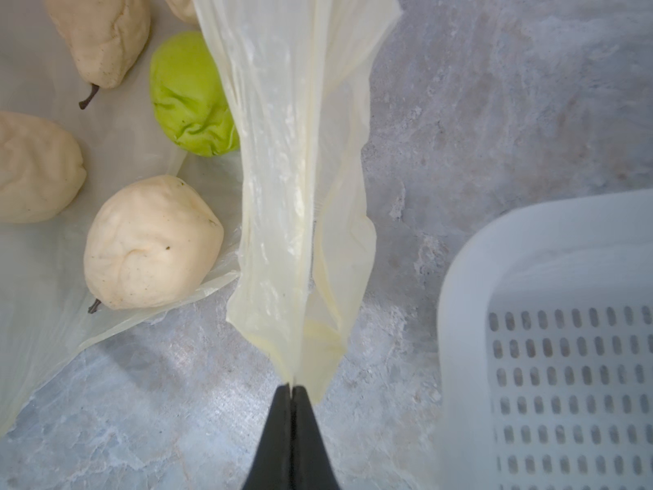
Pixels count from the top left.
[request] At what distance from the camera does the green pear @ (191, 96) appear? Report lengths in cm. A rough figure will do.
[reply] 16 centimetres
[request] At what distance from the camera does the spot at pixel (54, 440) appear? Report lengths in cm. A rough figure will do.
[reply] 19 centimetres
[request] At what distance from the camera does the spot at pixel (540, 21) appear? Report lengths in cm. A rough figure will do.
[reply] 22 centimetres
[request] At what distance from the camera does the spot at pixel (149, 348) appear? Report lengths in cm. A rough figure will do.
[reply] 19 centimetres
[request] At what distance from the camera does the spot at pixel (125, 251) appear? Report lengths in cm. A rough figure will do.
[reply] 13 centimetres
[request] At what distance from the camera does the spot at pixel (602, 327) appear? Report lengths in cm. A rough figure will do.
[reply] 20 centimetres
